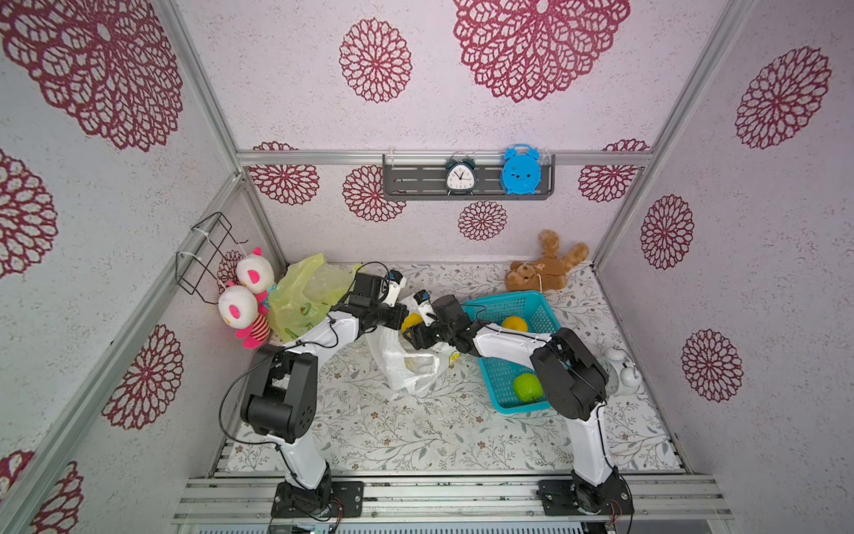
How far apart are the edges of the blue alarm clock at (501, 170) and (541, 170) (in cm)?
10.8
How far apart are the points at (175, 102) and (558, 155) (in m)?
0.955
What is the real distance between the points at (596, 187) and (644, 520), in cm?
90.0
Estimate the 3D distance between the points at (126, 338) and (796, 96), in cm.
129.9
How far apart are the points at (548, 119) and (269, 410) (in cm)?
94.1
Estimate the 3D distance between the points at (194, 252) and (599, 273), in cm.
131.6
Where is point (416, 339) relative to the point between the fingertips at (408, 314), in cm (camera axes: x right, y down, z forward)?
2.6, 6.1, -6.8
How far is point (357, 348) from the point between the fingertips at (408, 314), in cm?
20.3
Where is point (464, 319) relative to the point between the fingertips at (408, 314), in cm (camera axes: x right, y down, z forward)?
14.2, 0.3, -15.6
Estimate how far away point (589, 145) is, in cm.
94.2
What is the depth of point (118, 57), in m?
0.605
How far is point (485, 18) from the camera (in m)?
0.723
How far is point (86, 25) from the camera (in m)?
0.547
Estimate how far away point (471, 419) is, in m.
0.875
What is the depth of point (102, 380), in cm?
54.5
